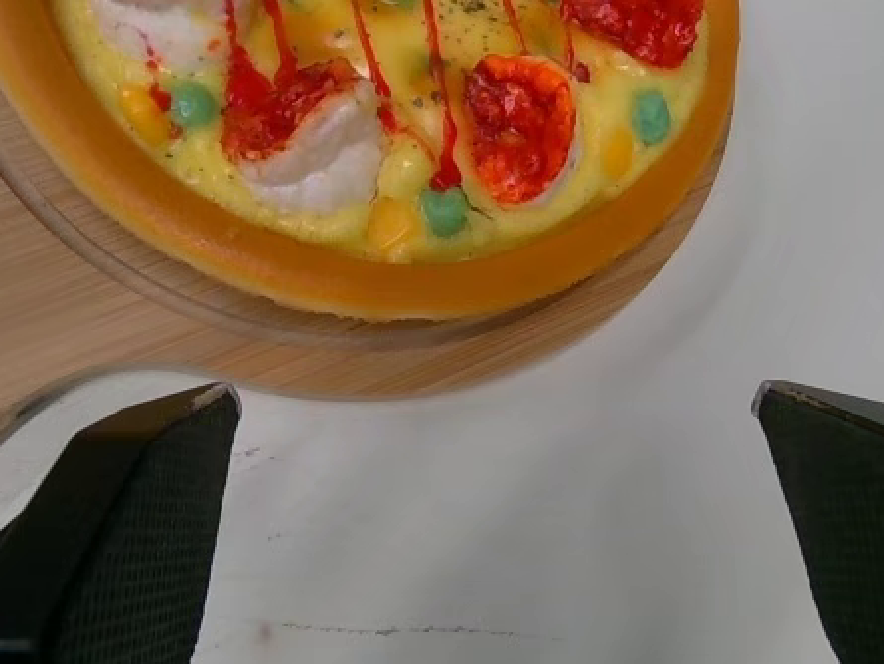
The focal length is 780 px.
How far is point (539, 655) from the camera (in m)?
0.171
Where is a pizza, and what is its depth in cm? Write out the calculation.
Pixel: (382, 50)
Edges: (2, 87), (732, 87)
Span in the image = 732 - 2 = 730 px
Physical span ≈ 14.8 cm
Depth = focal length × physical span / span in the image = 780 × 14.8 / 730 = 15.8 cm
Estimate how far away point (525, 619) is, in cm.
17.2
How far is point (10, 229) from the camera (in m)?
0.149
